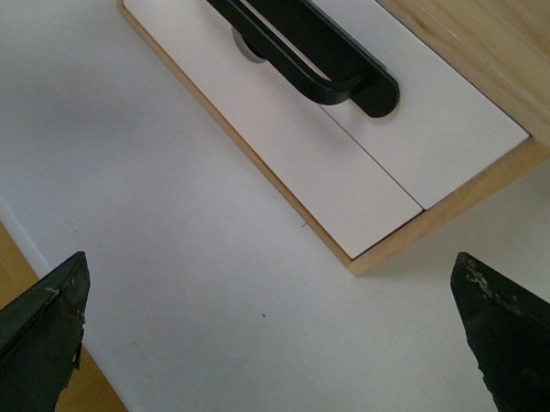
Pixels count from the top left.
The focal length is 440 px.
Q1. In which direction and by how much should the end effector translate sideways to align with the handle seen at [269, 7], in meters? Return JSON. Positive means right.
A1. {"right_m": 0.016}

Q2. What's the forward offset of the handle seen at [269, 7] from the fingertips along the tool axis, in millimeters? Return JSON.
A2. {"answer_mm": 189}

